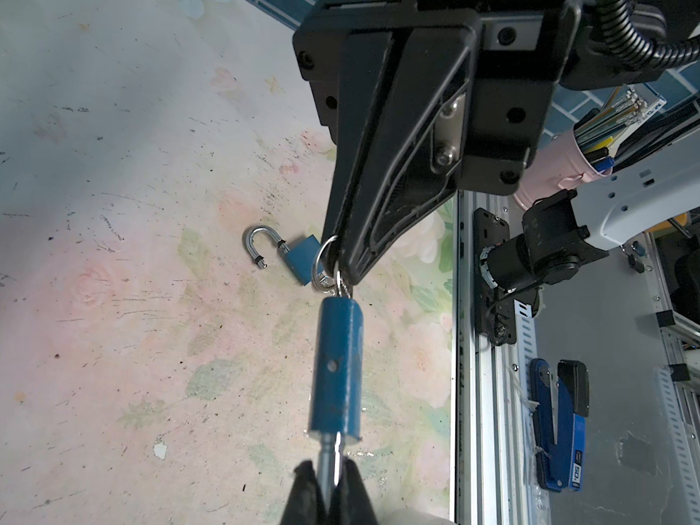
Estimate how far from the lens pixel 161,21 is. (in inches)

about 15.8 in

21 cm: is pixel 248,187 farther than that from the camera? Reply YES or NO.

YES

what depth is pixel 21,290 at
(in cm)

about 25.0 cm

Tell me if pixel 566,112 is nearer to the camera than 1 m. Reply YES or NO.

YES

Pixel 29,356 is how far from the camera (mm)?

about 239 mm

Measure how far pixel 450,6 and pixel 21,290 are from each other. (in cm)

about 33.7 cm

